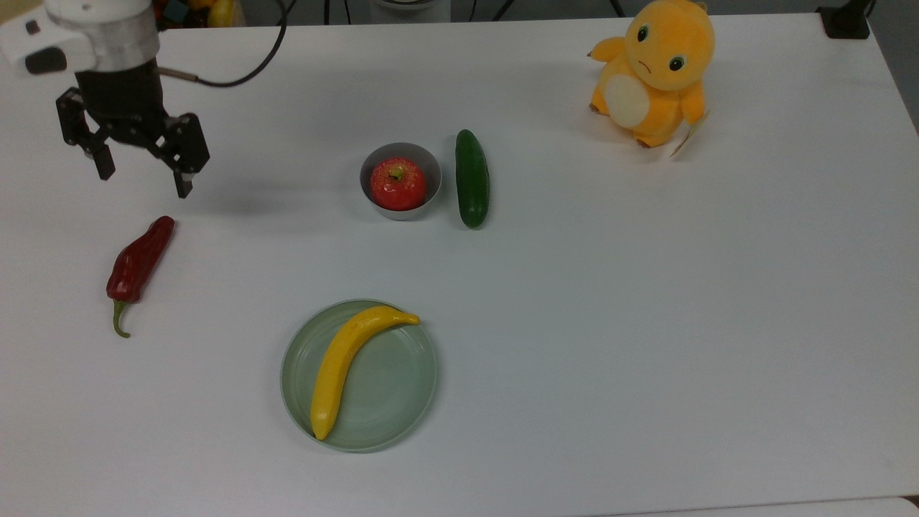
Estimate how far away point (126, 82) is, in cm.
60.4
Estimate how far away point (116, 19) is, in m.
0.560
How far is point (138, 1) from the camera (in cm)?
56.7
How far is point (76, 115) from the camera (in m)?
0.667
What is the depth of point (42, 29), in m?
0.555
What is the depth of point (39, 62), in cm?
55.3
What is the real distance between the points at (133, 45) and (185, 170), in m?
0.153
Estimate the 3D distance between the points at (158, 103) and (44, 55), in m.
0.111
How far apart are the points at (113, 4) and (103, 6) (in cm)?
0.8
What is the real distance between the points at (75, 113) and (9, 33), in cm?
11.9
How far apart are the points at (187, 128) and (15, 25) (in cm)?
16.2
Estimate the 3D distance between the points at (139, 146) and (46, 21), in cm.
15.2
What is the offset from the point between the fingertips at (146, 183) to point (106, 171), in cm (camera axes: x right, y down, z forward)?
-4.1, -1.2, -0.8
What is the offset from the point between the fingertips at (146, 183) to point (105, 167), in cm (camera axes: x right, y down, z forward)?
-4.1, -1.7, -1.0
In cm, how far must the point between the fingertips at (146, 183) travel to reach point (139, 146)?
6.5
